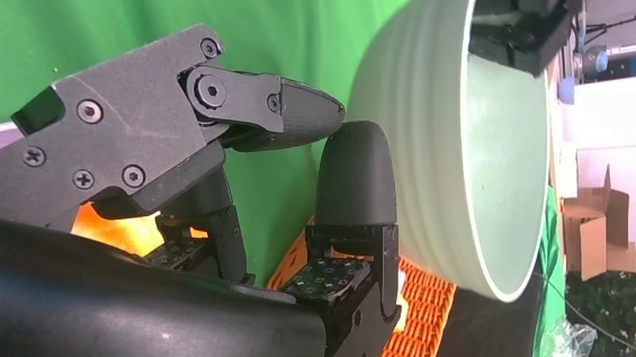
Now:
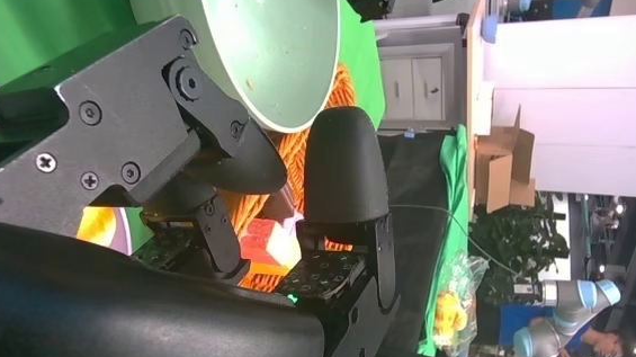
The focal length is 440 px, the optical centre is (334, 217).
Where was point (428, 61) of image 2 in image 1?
hidden
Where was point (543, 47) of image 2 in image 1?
[627, 105]
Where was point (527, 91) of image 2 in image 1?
[614, 150]
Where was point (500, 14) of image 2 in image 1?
[575, 76]
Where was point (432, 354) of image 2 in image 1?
out of view
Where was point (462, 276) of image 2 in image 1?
[566, 347]
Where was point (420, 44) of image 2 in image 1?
hidden
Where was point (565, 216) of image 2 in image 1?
out of view
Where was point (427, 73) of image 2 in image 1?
hidden
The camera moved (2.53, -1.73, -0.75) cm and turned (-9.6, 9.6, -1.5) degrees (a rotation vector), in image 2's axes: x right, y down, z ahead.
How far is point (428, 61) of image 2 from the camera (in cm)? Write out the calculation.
Same point in image 1: hidden, so can't triangulate
Depth by eye ≈ 236.7 cm
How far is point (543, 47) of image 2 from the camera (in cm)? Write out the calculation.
Same point in image 1: (627, 105)
Lens distortion: small
With the camera's turn undone = (627, 105) rotated by (9.6, -9.6, 1.5) degrees = (546, 43)
Disparity in y = 43 - 47 = -4 px, too small to triangulate
Depth by eye ≈ 240.8 cm
